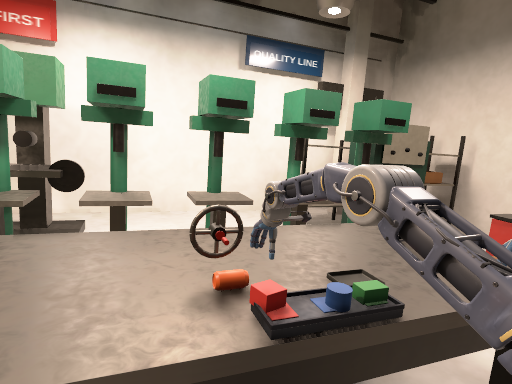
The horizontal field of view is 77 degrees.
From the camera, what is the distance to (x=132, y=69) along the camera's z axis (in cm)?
268.3

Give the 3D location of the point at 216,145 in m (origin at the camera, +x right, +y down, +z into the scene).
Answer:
(-0.424, -0.500, 3.438)

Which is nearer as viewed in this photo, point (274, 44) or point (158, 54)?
point (158, 54)

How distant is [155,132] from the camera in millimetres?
5513

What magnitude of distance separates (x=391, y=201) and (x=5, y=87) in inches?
117.12

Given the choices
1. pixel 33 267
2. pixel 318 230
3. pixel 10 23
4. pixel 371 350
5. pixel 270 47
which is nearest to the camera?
pixel 371 350

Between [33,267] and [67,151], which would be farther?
[67,151]

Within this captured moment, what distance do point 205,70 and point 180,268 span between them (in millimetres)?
5030

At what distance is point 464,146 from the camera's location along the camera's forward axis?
5578 mm

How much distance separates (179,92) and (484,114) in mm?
5111

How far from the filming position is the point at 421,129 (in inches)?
178.01

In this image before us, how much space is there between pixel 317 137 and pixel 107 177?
11.810 ft

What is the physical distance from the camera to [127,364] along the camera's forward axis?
0.729 m

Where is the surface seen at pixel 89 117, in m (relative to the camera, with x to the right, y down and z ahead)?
(-1.518, -0.679, 2.919)

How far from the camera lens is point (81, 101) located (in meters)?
5.039

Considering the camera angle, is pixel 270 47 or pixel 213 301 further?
pixel 270 47

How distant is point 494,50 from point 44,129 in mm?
6673

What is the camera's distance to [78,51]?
16.111 feet

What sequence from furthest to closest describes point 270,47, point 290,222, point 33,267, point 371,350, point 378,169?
point 270,47 > point 290,222 > point 33,267 > point 371,350 > point 378,169

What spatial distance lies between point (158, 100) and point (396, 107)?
12.321ft

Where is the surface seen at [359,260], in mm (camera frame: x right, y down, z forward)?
(488, 323, 1509)

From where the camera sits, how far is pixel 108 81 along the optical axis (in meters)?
2.635

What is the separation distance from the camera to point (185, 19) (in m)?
5.374
